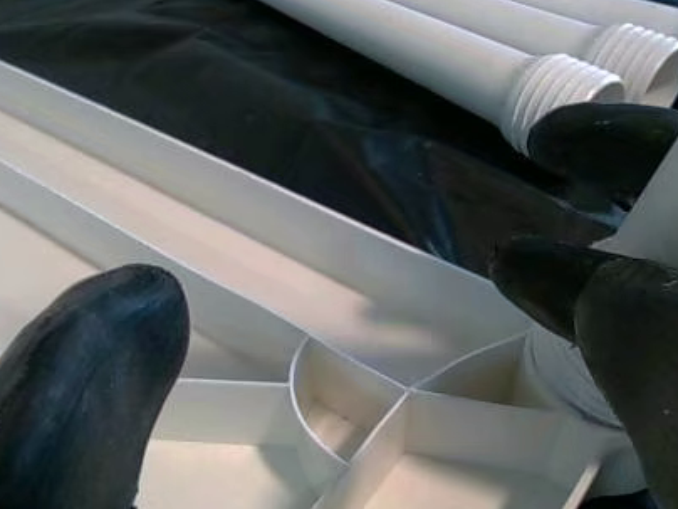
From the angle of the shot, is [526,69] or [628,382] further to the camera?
[526,69]

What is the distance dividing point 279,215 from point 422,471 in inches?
4.59

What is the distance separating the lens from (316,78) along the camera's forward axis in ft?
1.22

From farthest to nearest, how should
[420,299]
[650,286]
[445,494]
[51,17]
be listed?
[51,17], [420,299], [445,494], [650,286]

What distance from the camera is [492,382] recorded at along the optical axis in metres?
0.20

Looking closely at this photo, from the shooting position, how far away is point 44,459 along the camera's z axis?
2.39 inches

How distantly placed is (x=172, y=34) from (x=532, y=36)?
0.22m

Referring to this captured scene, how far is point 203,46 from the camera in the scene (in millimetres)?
408

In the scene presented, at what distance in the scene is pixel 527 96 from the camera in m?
0.31

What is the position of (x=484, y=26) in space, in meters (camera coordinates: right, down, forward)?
(0.075, -0.117, 0.352)

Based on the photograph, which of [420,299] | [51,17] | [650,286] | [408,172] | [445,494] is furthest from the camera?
[51,17]

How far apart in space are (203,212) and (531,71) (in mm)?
158

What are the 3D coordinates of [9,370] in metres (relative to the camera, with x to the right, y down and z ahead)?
(-0.032, 0.011, 0.066)

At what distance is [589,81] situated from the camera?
304 millimetres

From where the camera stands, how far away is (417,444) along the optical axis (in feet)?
0.63

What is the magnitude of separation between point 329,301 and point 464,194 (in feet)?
0.28

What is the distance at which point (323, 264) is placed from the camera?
0.849 ft

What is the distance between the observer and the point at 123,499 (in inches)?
3.08

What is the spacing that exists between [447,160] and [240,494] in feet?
0.60

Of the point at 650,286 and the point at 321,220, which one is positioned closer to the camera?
the point at 650,286

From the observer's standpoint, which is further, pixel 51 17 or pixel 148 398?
pixel 51 17

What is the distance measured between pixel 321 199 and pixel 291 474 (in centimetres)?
13.3

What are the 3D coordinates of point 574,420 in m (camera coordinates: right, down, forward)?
(0.060, 0.042, 0.172)
